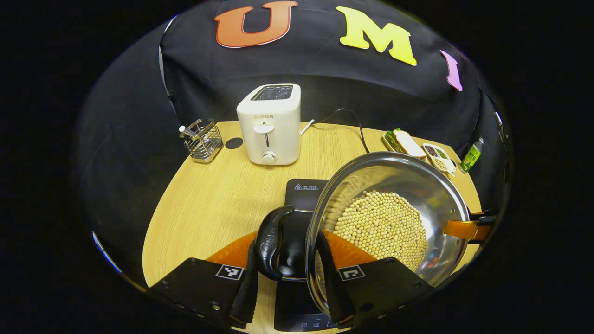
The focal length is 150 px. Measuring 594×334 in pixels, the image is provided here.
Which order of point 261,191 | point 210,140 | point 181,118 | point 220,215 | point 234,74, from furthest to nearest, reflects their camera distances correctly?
point 181,118 → point 234,74 → point 210,140 → point 261,191 → point 220,215

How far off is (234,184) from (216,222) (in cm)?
9.8

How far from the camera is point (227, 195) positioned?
0.270 meters

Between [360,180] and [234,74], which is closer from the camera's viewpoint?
[360,180]

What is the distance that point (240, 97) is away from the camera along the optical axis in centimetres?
46.0

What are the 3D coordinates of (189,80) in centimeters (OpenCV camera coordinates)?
(-41.6, -40.2, 36.0)

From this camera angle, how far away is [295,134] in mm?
279

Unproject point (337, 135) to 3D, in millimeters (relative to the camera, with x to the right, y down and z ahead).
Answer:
(130, -124, 441)

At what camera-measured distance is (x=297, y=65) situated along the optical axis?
0.374 meters

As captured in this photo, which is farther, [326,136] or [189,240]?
[326,136]

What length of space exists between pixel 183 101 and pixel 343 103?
656mm

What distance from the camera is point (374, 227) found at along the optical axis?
16.7 cm

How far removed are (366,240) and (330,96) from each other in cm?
51.0

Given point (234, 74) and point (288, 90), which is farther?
point (234, 74)

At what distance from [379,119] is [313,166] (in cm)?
43.2

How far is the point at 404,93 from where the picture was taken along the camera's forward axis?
0.400 m

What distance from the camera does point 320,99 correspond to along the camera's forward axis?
0.480m

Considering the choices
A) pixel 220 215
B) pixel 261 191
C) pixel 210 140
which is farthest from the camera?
pixel 210 140

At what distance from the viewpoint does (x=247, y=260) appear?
0.082 meters

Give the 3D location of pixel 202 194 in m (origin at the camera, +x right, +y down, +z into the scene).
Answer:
(-0.196, 0.058, 0.265)

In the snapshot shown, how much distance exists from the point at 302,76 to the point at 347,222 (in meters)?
0.498

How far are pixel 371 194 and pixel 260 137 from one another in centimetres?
22.0

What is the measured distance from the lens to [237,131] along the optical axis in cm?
43.1
